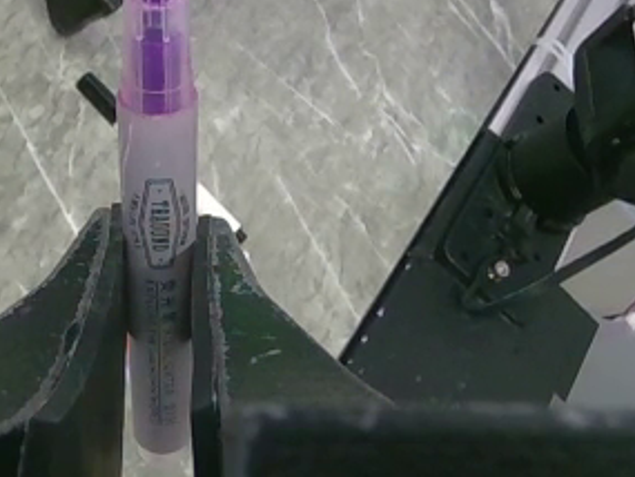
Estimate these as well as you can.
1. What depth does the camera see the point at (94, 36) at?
47.3 centimetres
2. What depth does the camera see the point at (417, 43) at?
60.5 centimetres
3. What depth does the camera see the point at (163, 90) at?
11.2 centimetres
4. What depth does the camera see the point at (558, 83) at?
64.7 centimetres
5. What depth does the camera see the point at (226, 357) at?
8.7 centimetres
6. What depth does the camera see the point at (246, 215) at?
48.3 centimetres
